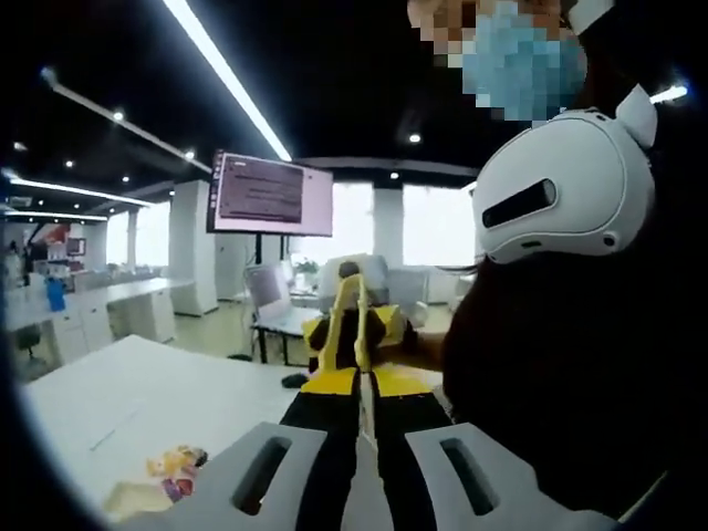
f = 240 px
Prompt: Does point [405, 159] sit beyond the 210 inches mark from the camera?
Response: No

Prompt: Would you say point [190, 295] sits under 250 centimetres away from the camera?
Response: No

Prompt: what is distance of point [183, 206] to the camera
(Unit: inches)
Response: I'd estimate 129.0 inches.

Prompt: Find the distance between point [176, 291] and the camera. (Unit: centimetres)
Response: Maybe 327.4 centimetres.

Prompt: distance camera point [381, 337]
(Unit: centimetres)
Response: Roughly 12.3 centimetres from the viewpoint.

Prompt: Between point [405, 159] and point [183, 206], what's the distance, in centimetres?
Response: My estimate is 419.0 centimetres.

